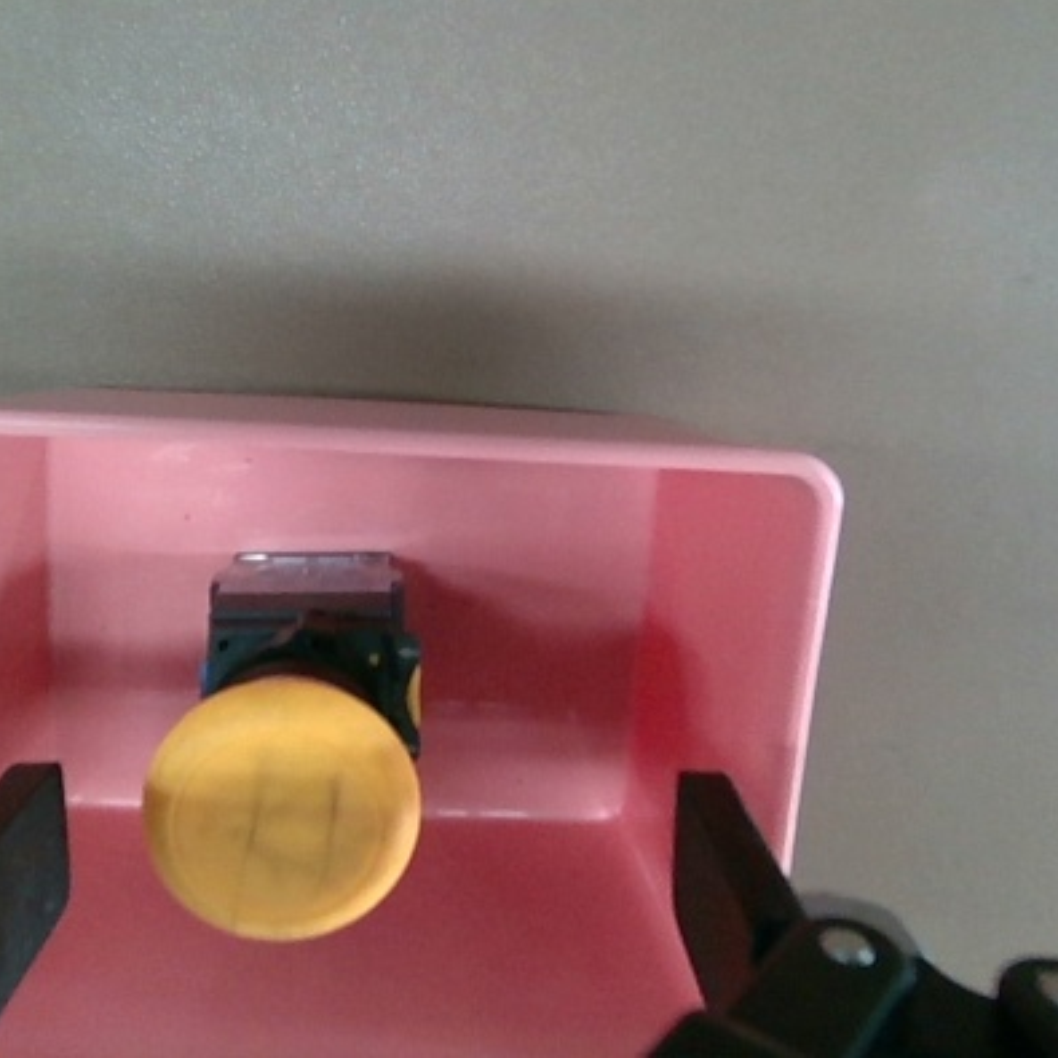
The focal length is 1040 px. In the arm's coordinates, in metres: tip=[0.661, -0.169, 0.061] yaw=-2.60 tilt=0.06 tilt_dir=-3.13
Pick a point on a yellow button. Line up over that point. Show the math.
Yellow button: pixel (282, 804)
Where the gripper would land: (380, 796)
Error right in the image ≈ -0.013 m
Error up in the image ≈ 0.009 m
Image right, in the arm's axes = (cos(yaw), sin(yaw)) = (cos(-2.60), sin(-2.60)) = (-0.857, -0.516)
Image up, in the arm's axes = (-sin(yaw), cos(yaw)) = (0.516, -0.857)
Move = error right * image right + error up * image up = -0.013 * (-0.857, -0.516) + 0.009 * (0.516, -0.857) = (0.016, -0.001) m
Goal = tip + move = (0.661, -0.169) + (0.016, -0.001) = (0.677, -0.170) m
Distance to move = sqrt(0.016^2 + (-0.001)^2) = 0.016 m
Lined up to begin with (within 0.02 m)? 0.016 < 0.02, so yes
